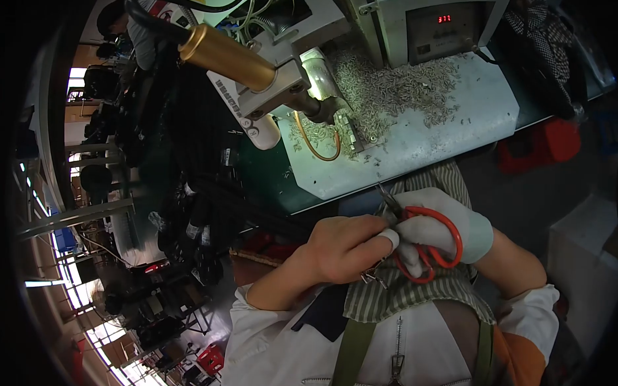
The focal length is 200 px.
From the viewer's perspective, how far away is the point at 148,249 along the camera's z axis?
2.493 ft

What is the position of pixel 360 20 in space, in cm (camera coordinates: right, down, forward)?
(4.9, -17.9, 14.7)

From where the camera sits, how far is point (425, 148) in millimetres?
239

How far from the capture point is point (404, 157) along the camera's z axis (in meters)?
0.254

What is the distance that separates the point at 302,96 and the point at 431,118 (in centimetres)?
20.7

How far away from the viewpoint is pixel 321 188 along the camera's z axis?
0.315m

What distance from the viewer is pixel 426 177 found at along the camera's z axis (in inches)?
15.98

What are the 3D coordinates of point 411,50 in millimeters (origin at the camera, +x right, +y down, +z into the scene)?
(135, -196, 199)

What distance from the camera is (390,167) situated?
0.266 metres

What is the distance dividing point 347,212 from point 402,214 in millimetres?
296

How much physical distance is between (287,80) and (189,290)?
217.8cm

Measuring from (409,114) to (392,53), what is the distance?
0.090 m

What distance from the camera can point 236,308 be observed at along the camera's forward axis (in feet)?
1.027

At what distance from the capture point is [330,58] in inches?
10.88

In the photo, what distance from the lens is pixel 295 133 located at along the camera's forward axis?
0.322 meters

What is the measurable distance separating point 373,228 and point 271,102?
12.6 cm

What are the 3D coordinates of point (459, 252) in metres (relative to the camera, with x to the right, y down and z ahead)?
(0.128, 0.051, 0.133)
